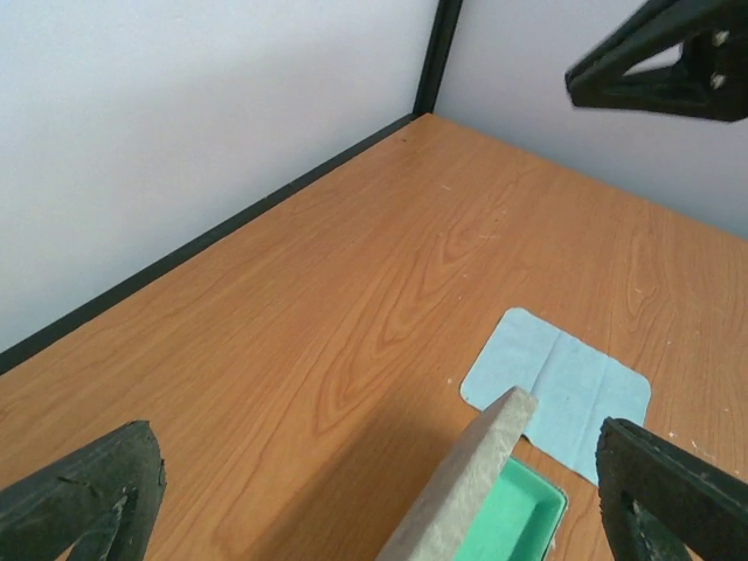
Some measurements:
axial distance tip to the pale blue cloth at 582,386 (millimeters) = 248
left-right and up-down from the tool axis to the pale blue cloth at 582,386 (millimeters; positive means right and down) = [178, 174]
